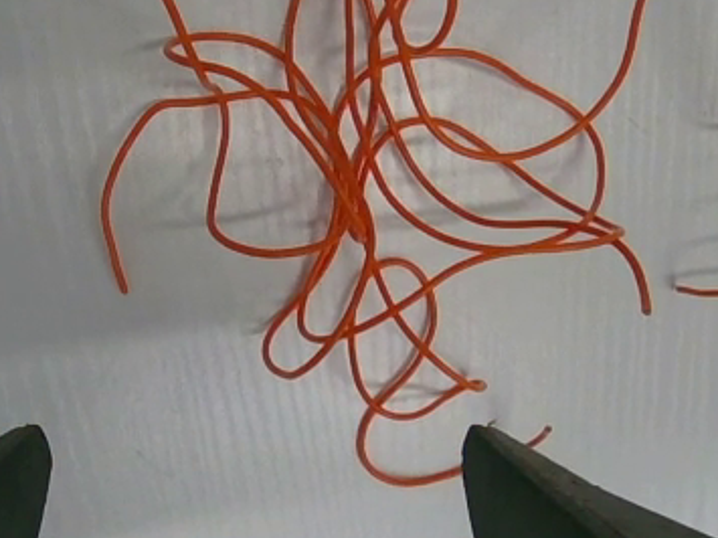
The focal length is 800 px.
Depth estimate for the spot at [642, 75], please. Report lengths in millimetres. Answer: Approx. 231 mm
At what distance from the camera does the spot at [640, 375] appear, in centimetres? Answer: Approx. 25.2 cm
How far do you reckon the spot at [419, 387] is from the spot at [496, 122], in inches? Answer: Approx. 3.0 in
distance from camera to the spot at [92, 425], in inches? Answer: Approx. 7.9 in
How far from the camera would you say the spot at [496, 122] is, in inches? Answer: Approx. 8.7 in
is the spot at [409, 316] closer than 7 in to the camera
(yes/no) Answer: No
